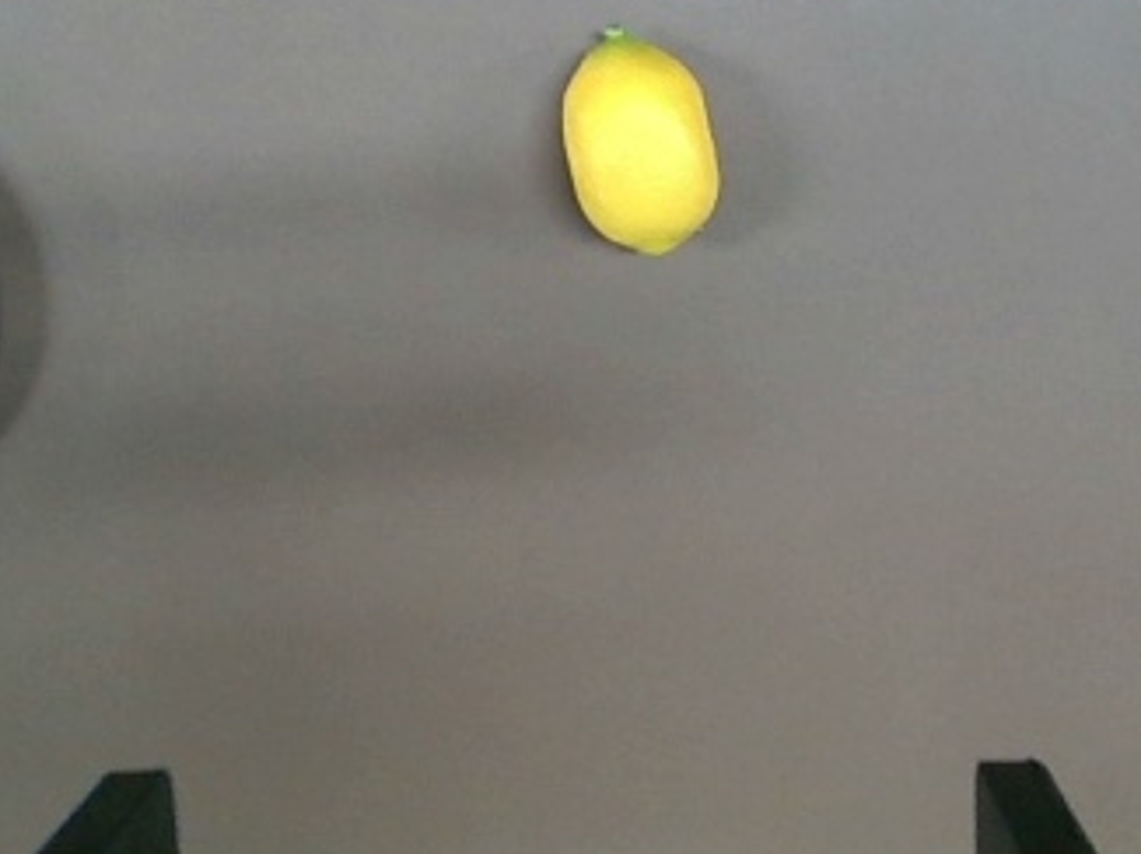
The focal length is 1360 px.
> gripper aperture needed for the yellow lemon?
Approx. 5.6 centimeters.
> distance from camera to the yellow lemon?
Approx. 52.3 centimeters.
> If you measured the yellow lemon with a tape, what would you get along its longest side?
Approx. 9.1 centimeters.
